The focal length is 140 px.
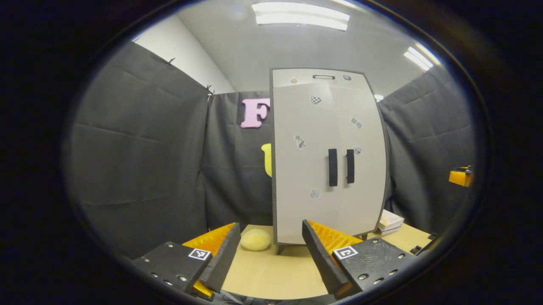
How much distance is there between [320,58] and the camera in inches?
13.98

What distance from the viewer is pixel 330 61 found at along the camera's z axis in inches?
13.81

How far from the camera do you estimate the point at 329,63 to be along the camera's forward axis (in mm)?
351
